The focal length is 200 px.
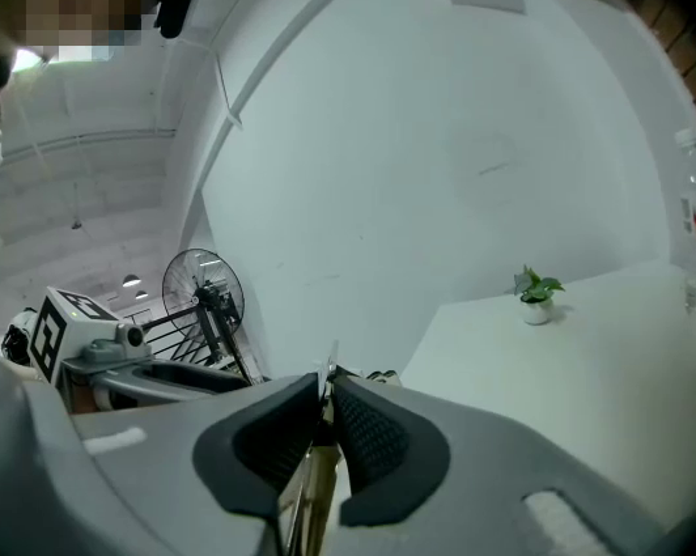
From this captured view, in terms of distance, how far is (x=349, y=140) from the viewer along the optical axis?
0.624 meters

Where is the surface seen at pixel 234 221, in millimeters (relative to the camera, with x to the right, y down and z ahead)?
(-811, -413, 1266)

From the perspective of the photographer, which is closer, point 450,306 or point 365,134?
point 450,306

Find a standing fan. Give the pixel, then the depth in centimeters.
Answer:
[204, 291], 132.4 centimeters

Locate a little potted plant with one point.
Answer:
[535, 296]

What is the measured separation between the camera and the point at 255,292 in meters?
1.340

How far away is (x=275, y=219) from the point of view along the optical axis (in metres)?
0.978

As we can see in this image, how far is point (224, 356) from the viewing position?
100.75 inches

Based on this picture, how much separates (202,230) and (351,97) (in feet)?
9.425

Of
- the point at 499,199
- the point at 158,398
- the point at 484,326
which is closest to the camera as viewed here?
the point at 158,398

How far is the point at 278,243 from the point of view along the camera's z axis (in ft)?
3.352

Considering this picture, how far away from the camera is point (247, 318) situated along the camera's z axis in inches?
62.19

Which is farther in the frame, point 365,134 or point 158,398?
point 365,134

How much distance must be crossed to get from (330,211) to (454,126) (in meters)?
0.511

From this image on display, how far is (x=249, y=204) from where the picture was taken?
1.099 metres

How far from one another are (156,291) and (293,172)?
6.824m

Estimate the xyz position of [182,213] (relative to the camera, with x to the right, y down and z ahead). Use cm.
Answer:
(-212.7, -85.4, 200.0)

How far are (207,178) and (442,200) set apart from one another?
1.900 meters

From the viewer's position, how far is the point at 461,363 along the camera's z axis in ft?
0.889
